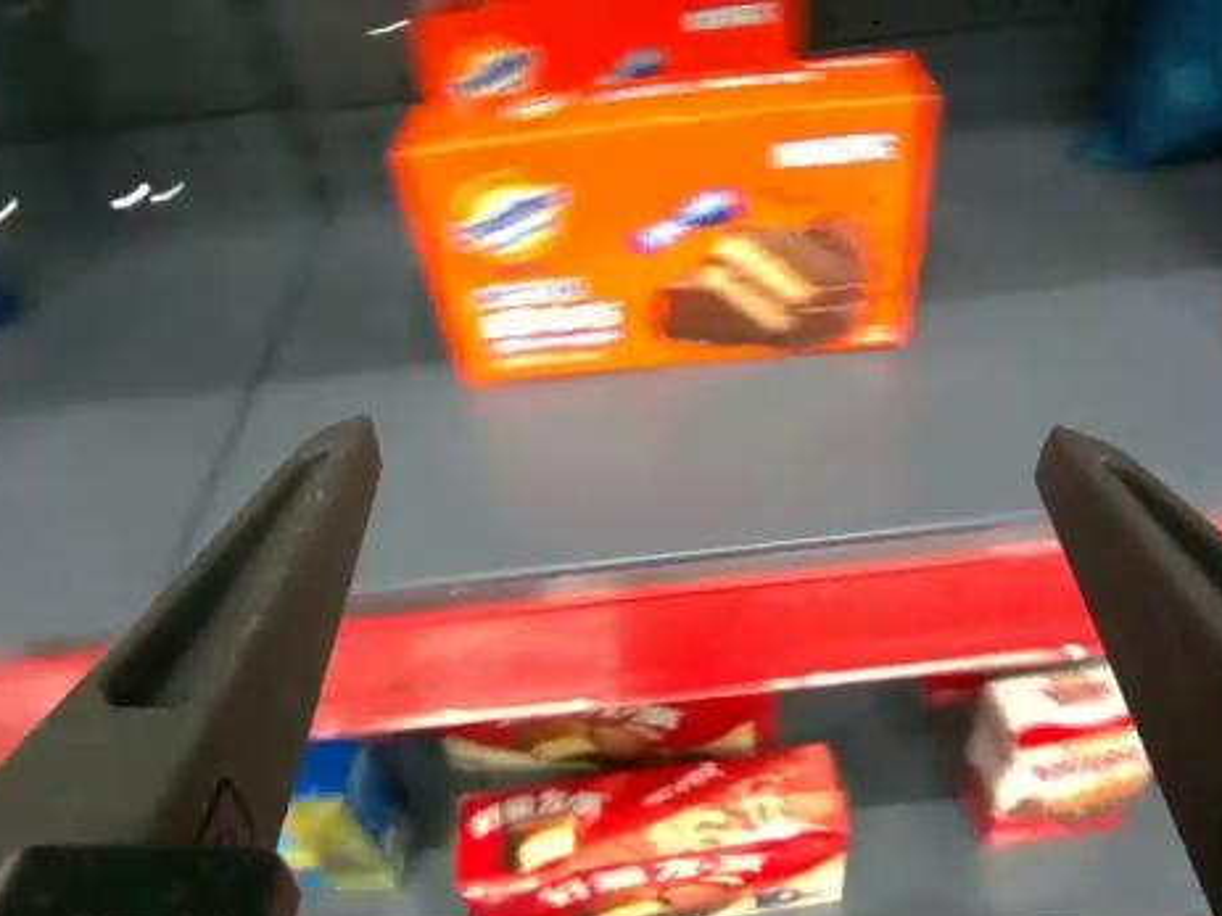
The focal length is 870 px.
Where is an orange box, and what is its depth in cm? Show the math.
Position in the image: (666, 223)
Endpoints: (420, 251), (929, 194)
Size in the image = √((929 - 420)² + (251 - 194)²) = 512 px
Real size ≈ 18.1 cm
Depth = focal length × real size / size in the image = 870 × 18.1 / 512 = 30.8 cm
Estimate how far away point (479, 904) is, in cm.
51.8
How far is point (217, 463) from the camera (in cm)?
33.7
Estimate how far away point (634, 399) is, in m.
0.34
